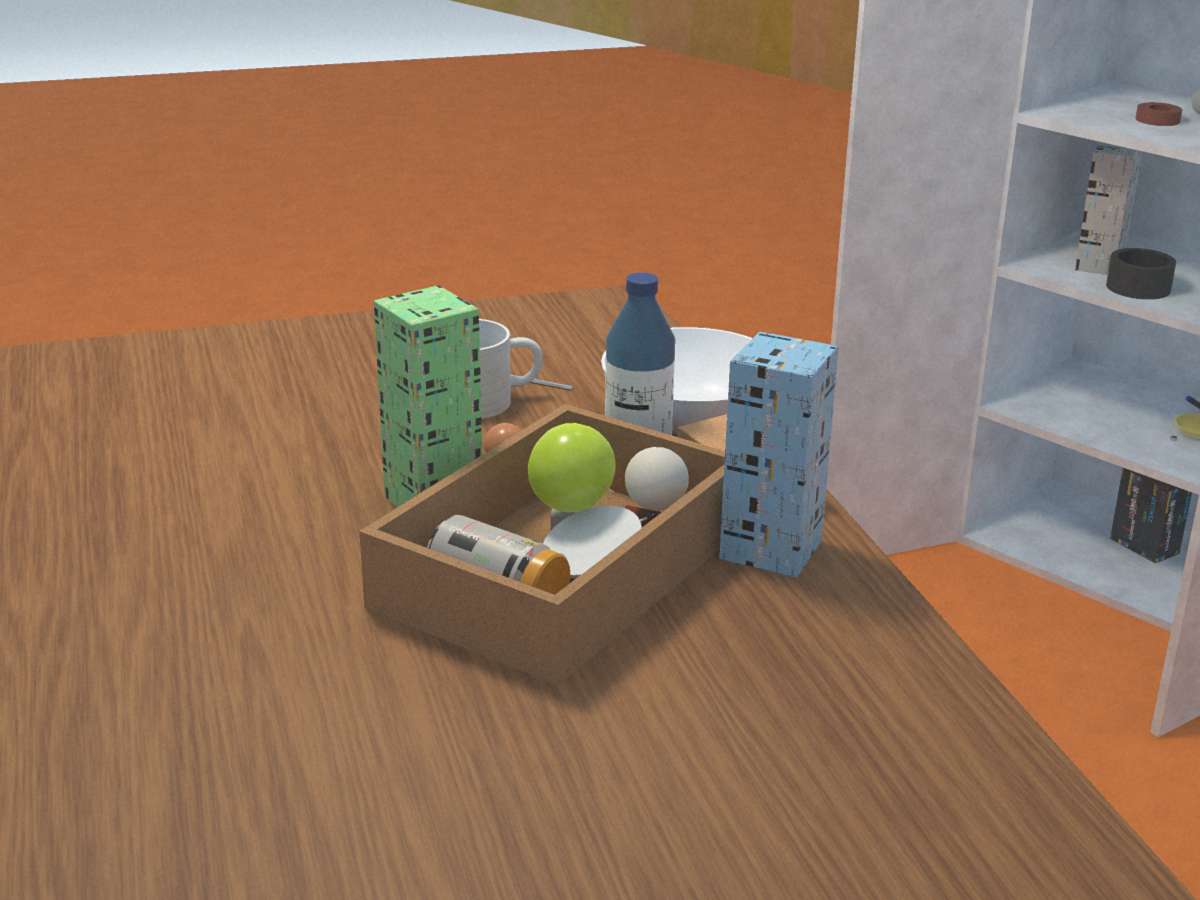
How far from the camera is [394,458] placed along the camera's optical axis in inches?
58.74

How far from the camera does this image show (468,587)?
1277 mm

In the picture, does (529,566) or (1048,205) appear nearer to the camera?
(529,566)

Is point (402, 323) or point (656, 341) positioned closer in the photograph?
point (402, 323)

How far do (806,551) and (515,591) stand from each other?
1.002ft

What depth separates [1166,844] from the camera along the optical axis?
2082mm

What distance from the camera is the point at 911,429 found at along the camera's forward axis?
262.7 centimetres

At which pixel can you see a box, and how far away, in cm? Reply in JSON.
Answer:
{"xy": [427, 388], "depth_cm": 142.7}

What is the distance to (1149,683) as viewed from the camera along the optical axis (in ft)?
7.885

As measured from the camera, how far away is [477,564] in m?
1.328

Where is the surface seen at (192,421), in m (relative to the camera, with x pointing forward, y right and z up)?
(1.676, -0.426, 0.030)

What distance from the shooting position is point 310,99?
5348 millimetres

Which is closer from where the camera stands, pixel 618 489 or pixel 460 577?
pixel 460 577

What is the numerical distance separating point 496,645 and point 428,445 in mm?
243

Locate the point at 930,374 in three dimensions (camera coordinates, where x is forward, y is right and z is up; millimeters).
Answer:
(2592, 534, 122)

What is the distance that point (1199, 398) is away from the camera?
8.827 feet

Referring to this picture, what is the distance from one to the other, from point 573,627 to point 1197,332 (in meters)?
1.433

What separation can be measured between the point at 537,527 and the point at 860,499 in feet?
4.169
